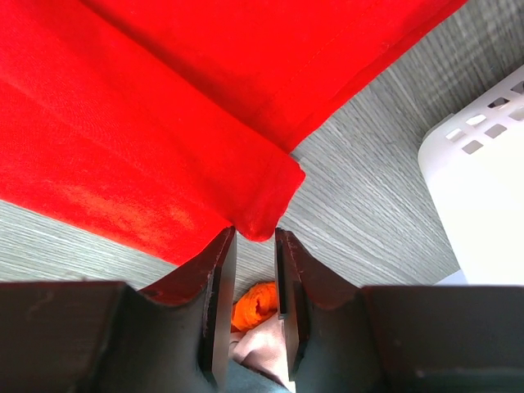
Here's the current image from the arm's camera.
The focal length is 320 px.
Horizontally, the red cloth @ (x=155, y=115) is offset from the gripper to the left.
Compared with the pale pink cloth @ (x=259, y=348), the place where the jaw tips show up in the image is higher.
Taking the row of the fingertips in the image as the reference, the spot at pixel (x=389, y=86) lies above it.
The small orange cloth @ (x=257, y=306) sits 9.6 centimetres from the gripper's fingertips.
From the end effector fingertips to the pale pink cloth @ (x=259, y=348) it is 11.0 centimetres.
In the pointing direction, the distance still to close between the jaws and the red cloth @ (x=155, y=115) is 2.9 centimetres.
